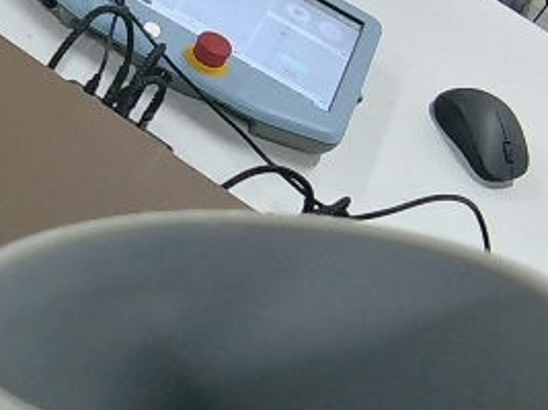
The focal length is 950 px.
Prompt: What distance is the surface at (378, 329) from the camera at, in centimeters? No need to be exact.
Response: 15cm

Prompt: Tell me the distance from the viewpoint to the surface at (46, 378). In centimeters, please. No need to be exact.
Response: 14cm

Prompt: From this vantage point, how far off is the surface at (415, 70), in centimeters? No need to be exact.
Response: 95cm

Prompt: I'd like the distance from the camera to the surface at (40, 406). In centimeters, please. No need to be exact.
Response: 14cm

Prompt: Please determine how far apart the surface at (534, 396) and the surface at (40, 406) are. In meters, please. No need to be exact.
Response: 0.07m

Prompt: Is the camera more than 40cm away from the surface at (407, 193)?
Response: Yes

